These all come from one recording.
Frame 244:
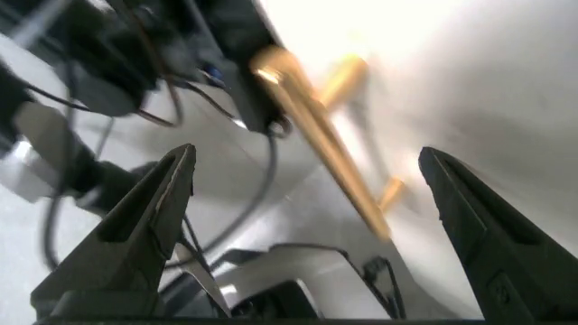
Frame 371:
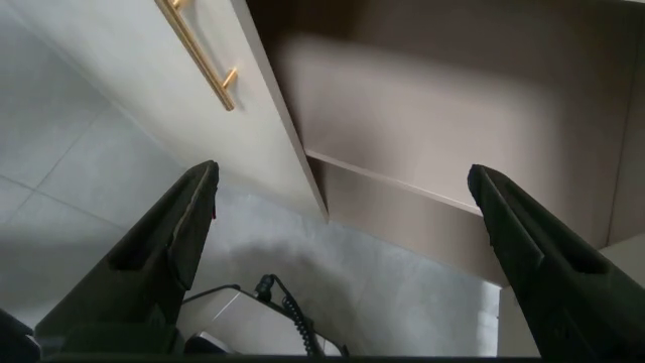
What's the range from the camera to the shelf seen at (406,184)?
0.459 metres

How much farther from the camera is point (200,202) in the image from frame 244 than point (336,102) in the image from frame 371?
0.311 metres

